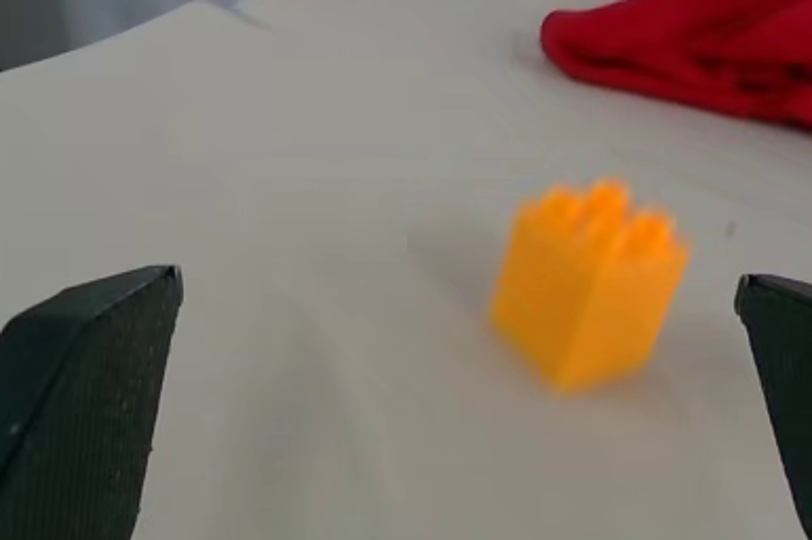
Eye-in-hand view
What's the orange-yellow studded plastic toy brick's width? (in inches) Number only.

1.7

